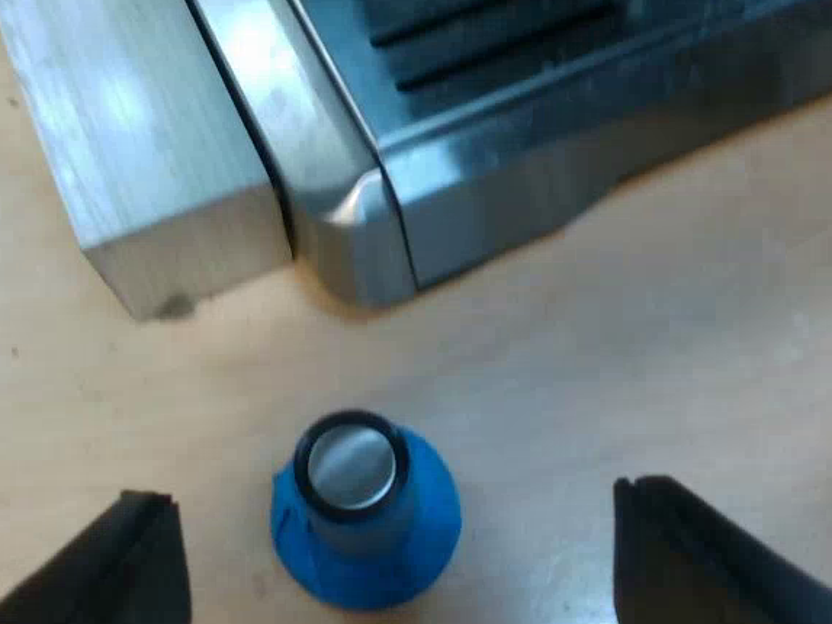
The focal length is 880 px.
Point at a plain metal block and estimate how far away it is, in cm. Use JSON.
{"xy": [135, 144], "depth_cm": 23.1}
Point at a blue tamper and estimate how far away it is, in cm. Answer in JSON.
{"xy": [365, 514], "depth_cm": 17.7}
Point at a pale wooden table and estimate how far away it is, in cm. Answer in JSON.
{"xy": [600, 318], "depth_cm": 26.5}
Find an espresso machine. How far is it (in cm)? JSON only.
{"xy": [556, 115], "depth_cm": 22.7}
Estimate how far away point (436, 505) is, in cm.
22.9
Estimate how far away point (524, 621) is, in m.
0.23
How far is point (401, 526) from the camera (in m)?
0.20
